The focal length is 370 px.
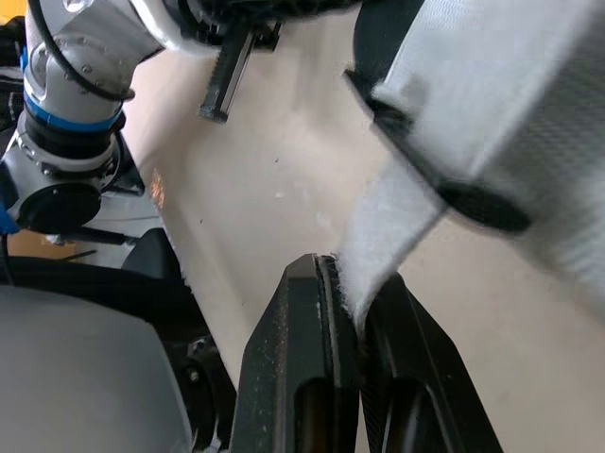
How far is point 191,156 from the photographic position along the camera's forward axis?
0.258m

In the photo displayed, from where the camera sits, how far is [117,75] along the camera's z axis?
24.8 centimetres

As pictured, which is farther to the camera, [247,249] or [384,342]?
[247,249]

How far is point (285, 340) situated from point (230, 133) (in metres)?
0.187

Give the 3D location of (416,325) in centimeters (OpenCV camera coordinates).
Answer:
(2.0, 1.7, 6.6)

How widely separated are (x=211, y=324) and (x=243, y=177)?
91 millimetres

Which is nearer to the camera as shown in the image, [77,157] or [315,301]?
[315,301]

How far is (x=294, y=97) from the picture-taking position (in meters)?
0.186

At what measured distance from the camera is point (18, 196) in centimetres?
30.0

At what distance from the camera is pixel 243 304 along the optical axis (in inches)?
7.97

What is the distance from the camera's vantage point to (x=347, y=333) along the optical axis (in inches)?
2.50

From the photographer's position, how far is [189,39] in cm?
18.6

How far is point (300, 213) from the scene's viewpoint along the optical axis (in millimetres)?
180

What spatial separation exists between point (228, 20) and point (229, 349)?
0.554 feet

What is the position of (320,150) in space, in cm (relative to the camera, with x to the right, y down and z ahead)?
(0.8, -3.5, 17.3)

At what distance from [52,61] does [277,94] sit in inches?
5.77

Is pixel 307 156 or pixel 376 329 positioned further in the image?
pixel 307 156

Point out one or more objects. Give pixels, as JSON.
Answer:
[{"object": "white strap", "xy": [388, 227]}]
